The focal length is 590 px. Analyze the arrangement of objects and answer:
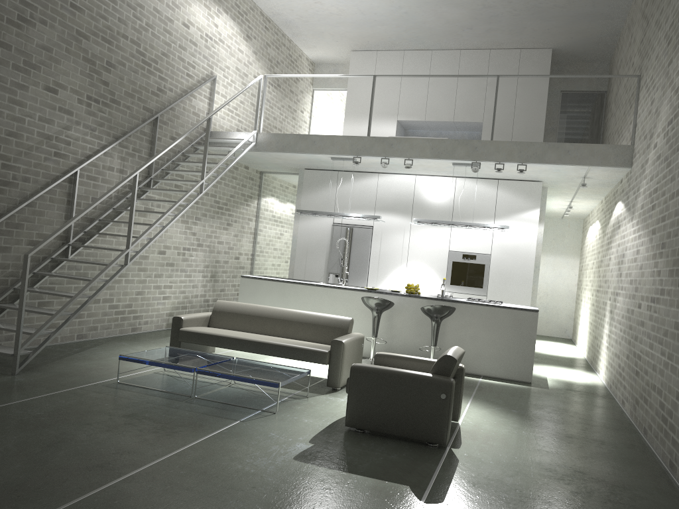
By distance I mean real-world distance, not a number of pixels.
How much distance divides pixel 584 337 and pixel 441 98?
568 cm

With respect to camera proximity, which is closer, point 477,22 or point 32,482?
point 32,482

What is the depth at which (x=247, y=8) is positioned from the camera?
35.3 ft

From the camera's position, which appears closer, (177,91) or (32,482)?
(32,482)

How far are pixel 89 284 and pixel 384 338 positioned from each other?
402 cm

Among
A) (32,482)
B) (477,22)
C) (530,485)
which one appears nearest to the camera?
(32,482)

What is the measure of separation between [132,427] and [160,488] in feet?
3.68

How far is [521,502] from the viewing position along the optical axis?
3.61 metres

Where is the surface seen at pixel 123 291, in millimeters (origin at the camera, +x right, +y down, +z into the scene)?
(-3015, 522, 8189)

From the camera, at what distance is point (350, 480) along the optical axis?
369 cm

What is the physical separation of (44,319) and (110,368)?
1397 mm

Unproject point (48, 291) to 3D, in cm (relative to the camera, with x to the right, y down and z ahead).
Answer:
(-312, 40, 629)

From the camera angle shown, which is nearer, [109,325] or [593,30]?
[109,325]

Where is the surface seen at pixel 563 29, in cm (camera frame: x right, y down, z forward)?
(411, -413, 1079)

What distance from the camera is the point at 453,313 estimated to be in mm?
8106

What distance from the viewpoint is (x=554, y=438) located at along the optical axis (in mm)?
5170

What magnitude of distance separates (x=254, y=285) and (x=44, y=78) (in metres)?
4.01

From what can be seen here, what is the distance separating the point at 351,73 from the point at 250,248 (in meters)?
4.54

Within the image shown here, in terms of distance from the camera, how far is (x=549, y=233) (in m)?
14.9

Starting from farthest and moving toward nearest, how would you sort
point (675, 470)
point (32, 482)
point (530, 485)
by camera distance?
point (675, 470)
point (530, 485)
point (32, 482)

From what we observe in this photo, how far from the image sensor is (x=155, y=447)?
154 inches

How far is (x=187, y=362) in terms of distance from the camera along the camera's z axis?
5529 millimetres

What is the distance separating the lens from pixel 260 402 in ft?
17.6
